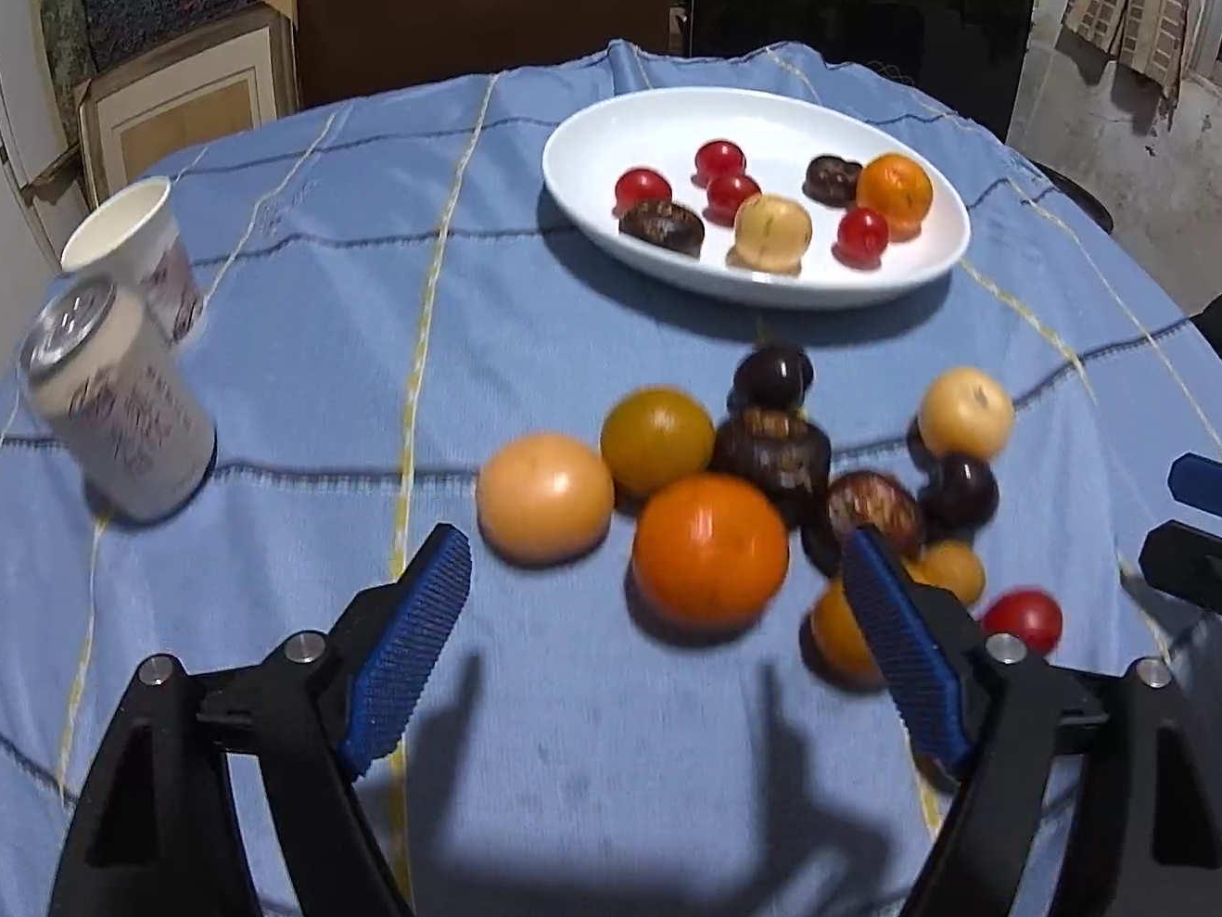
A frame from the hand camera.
Say the depth of the orange seen at (711, 538). Report lengths in metres. A rough figure will do. Return JSON. Answer: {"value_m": 0.15}
Teleop here, how wide is the orange seen at (711, 538) so I can set the jaws (metres)? A rough figure will do. Return JSON. Answer: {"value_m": 0.04}
Let me know the depth of the white plate seen at (660, 128). Report lengths in metres. A rough figure will do. Return JSON. Answer: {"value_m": 0.38}
